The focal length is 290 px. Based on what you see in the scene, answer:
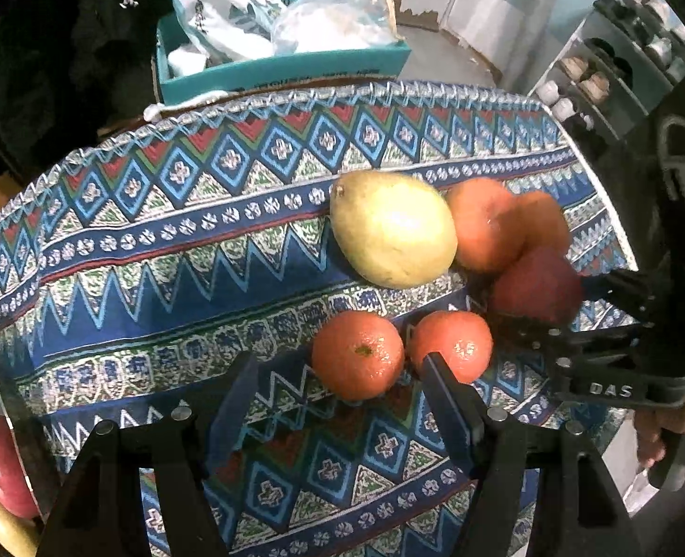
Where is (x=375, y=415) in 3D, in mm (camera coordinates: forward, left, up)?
(155, -19, -80)

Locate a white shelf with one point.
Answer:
(611, 72)

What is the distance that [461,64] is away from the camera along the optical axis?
1.04 metres

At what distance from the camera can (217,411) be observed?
2.82 inches

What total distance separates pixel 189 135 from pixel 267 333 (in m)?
0.15

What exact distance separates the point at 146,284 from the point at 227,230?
6.1 cm

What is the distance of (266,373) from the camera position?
14.8 centimetres

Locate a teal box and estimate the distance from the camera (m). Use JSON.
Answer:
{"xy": [288, 69], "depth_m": 0.278}

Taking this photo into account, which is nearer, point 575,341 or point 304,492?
point 575,341

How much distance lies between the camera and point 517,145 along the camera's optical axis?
26.1 cm

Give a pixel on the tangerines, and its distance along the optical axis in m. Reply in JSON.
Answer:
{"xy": [363, 355], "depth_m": 0.125}

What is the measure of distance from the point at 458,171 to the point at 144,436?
27.3 centimetres

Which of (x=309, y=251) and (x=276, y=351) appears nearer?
(x=276, y=351)

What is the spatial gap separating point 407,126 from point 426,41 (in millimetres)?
1433

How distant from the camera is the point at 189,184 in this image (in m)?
0.16

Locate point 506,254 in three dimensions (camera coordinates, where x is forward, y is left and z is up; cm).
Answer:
(16.8, -10.8, 1.6)

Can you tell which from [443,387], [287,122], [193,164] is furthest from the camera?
[287,122]

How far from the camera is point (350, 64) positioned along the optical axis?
30.7cm

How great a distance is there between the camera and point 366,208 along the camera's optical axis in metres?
0.13

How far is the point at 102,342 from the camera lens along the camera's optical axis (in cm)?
11.7
